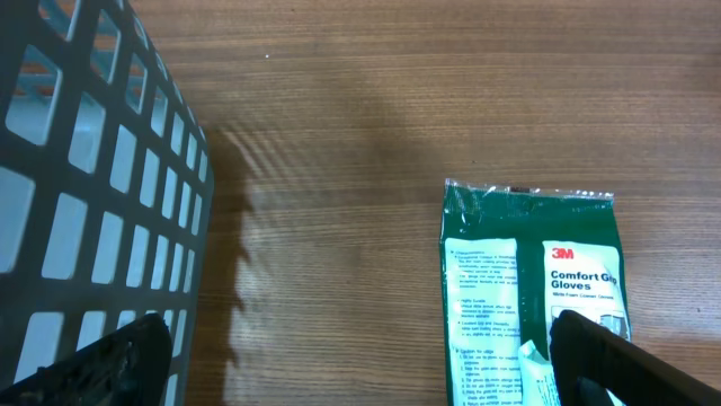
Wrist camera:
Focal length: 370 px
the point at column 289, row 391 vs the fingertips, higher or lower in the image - lower
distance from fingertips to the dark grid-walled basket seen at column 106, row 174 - 11.8cm
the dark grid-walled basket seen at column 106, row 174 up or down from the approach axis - up
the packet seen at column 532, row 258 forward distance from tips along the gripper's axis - 15.1cm
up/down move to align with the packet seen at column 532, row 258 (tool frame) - 8.1cm down
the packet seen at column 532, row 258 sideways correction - 12.5cm to the right
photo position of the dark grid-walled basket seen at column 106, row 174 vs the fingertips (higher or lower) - higher
